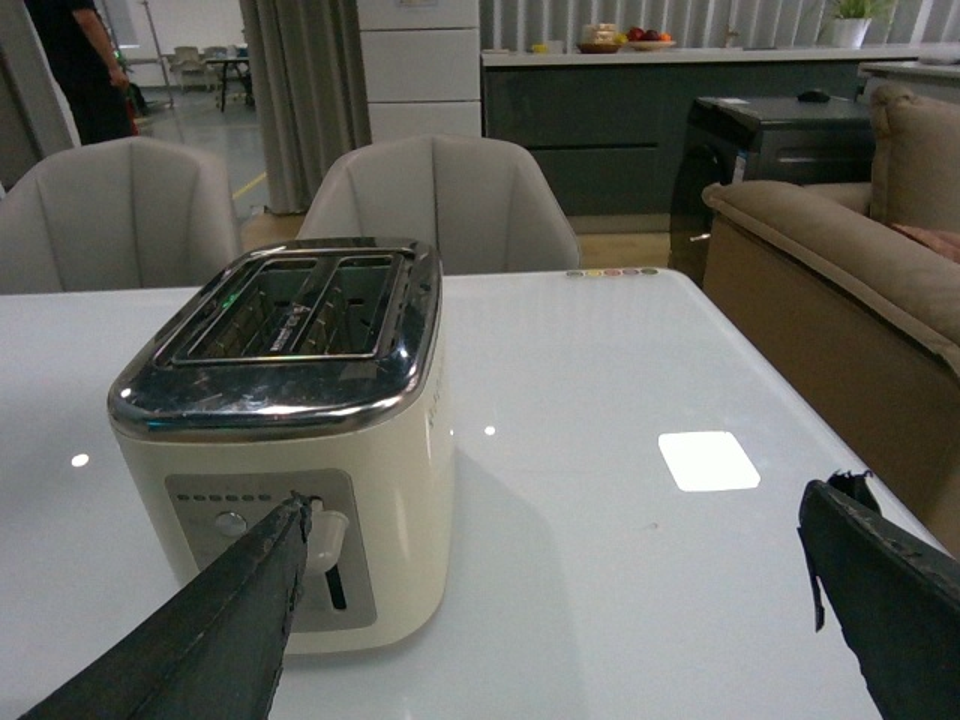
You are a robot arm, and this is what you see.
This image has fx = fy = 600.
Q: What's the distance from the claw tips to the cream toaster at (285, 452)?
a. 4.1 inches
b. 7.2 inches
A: b. 7.2 inches
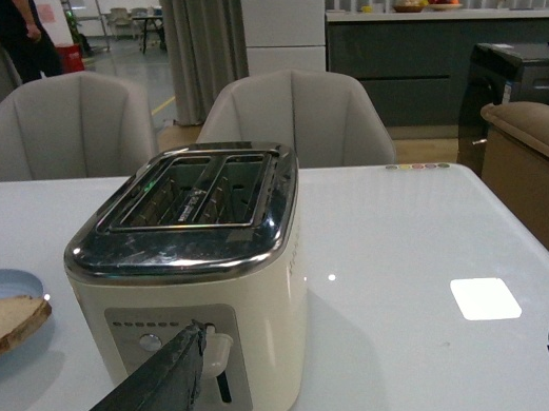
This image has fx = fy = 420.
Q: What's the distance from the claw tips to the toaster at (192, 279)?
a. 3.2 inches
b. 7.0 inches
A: b. 7.0 inches
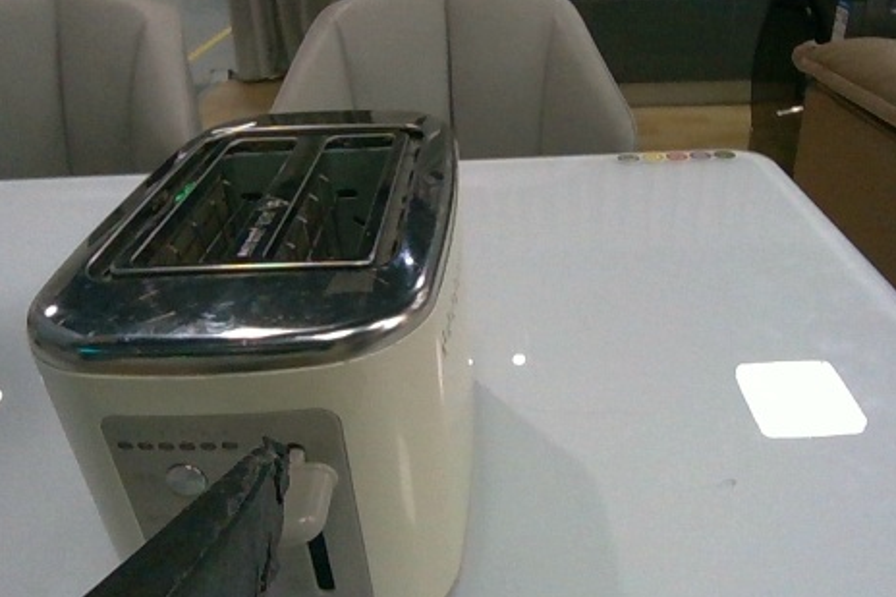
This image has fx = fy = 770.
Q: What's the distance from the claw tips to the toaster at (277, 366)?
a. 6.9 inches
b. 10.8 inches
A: a. 6.9 inches
